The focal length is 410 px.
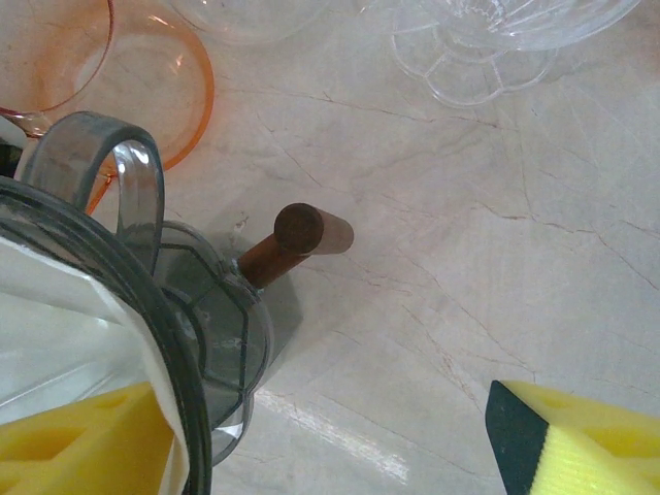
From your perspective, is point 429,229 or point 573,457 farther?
point 429,229

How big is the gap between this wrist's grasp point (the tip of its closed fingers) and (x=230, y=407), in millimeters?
69

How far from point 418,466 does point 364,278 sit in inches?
4.52

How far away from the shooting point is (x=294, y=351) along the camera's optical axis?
0.243 metres

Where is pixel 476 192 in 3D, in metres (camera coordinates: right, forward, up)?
(0.088, 0.234, 0.033)

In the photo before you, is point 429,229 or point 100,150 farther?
point 429,229

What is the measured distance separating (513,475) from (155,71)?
0.890 ft

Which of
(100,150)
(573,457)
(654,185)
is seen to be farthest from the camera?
(654,185)

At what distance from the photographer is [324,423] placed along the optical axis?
0.241 m

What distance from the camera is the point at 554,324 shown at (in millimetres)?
230

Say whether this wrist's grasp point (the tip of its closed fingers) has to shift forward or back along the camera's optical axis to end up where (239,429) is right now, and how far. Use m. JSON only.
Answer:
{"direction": "forward", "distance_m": 0.058}

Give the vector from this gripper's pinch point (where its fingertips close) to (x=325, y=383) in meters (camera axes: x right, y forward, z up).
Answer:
(-0.001, 0.148, -0.045)

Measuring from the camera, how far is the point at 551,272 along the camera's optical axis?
231 millimetres

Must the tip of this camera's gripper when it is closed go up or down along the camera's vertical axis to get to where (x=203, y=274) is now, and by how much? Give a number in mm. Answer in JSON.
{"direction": "up", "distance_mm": 26}

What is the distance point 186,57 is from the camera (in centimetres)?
24.8

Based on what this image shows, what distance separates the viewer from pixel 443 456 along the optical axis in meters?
0.235

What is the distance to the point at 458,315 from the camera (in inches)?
9.25

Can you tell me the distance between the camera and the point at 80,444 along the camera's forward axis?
63 mm

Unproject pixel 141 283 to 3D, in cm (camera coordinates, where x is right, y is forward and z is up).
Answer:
(-3.0, 6.7, -0.6)

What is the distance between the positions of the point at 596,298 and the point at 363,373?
140 millimetres

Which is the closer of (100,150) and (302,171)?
(100,150)

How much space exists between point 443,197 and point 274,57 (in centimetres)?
13.2

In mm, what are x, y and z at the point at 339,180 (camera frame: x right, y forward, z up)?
(9, 241, 40)

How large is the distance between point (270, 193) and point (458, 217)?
0.366ft

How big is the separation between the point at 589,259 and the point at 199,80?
0.253m

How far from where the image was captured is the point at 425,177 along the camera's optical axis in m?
0.237

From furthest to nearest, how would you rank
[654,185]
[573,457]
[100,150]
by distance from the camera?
[654,185] → [100,150] → [573,457]
